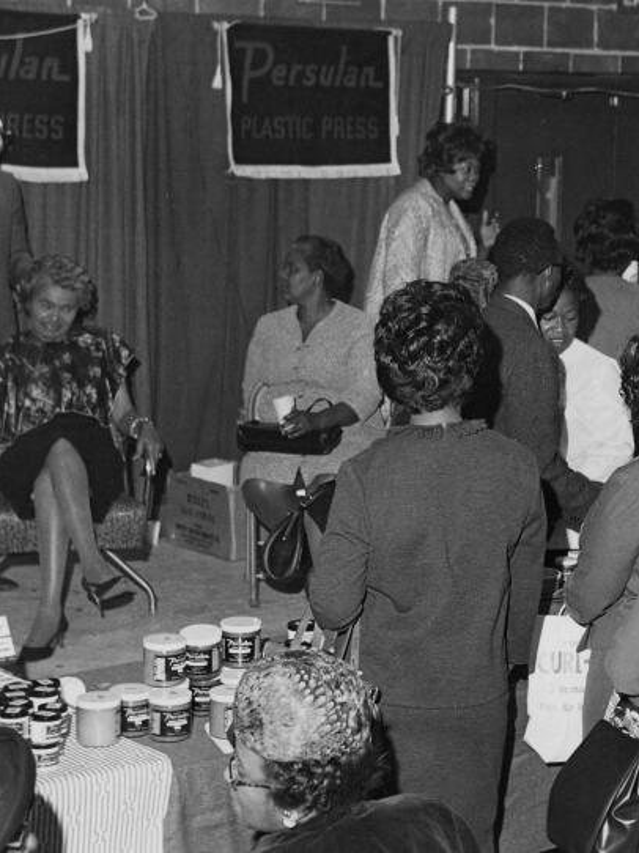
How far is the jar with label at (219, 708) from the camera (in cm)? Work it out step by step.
Edges: (222, 683), (217, 738)
True size ≈ 11.7 cm
Apparent size = √((222 − 217)² + (738 − 683)²) = 55 px
Focal length ≈ 1650 px
Depth = focal length × true size / apparent size = 1650 × 11.7 / 55 = 351.0 cm
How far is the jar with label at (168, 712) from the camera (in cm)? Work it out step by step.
Edges: (171, 686), (171, 741)
True size ≈ 11.5 cm
Apparent size = 741 − 686 = 55 px
Depth = focal length × true size / apparent size = 1650 × 11.5 / 55 = 345.0 cm
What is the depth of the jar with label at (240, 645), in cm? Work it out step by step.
Edges: (240, 615), (240, 668)
True size ≈ 12.0 cm
Apparent size = 668 − 615 = 53 px
Depth = focal length × true size / apparent size = 1650 × 12.0 / 53 = 373.6 cm
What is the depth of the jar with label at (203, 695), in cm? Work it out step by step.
Edges: (204, 674), (204, 712)
True size ≈ 8.4 cm
Apparent size = 712 − 674 = 38 px
Depth = focal length × true size / apparent size = 1650 × 8.4 / 38 = 364.7 cm
